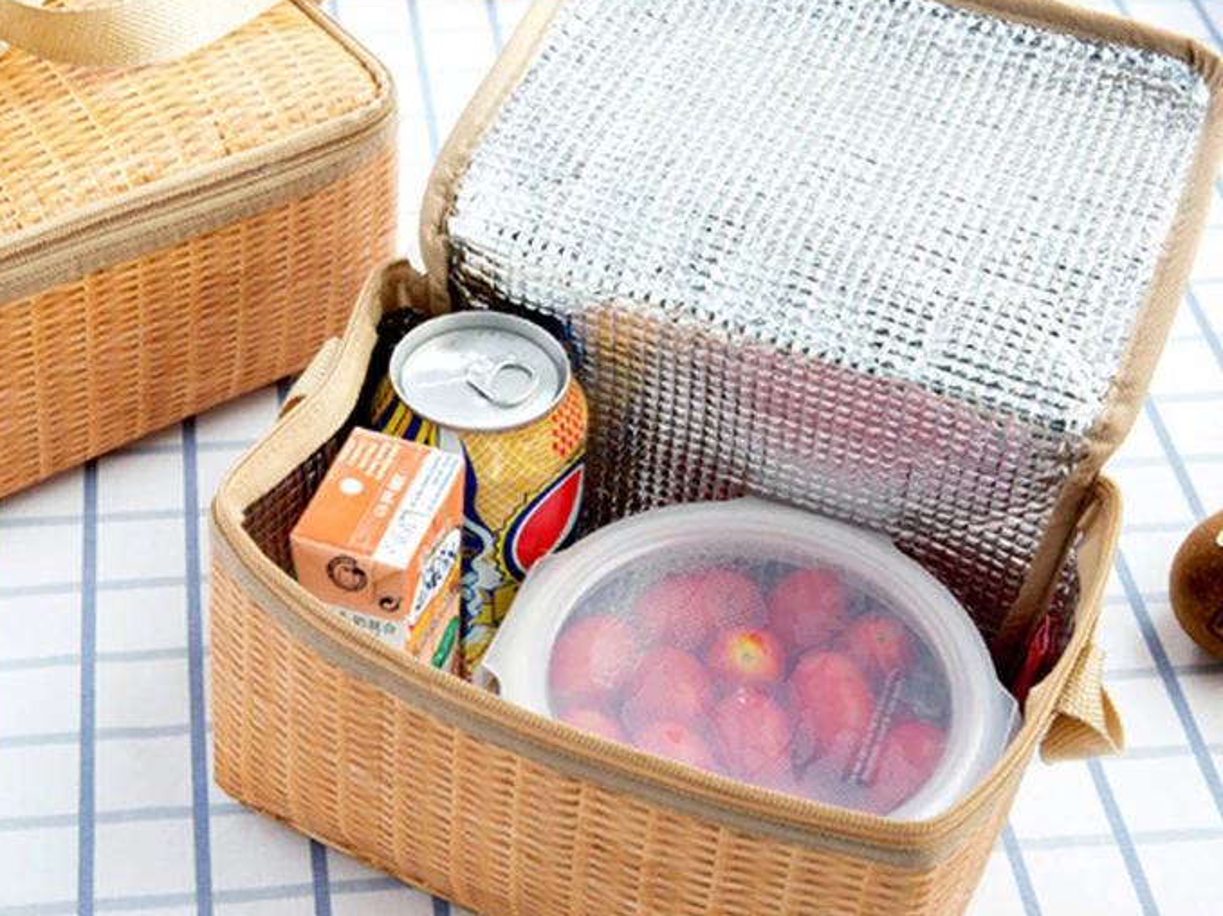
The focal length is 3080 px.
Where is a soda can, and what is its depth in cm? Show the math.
Position in the image: (498, 444)
Endpoints: (473, 311), (473, 671)
Apparent size = 671 - 311 = 360 px
Physical size: about 10.3 cm
Depth = focal length * physical size / apparent size = 3080 * 10.3 / 360 = 88.1 cm
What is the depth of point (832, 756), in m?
0.847
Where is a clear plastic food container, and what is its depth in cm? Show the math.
Position in the image: (762, 655)
Endpoints: (516, 597), (1014, 716)
Apparent size = sqrt((1014 - 516)^2 + (716 - 597)^2) = 512 px
Physical size: about 14.5 cm
Depth = focal length * physical size / apparent size = 3080 * 14.5 / 512 = 87.2 cm
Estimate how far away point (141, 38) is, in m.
0.975
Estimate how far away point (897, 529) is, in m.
0.899
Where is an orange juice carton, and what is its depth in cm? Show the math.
Position in the image: (388, 543)
Endpoints: (363, 430), (417, 659)
Apparent size = sqrt((417 - 363)^2 + (659 - 430)^2) = 235 px
Physical size: about 6.3 cm
Depth = focal length * physical size / apparent size = 3080 * 6.3 / 235 = 82.6 cm
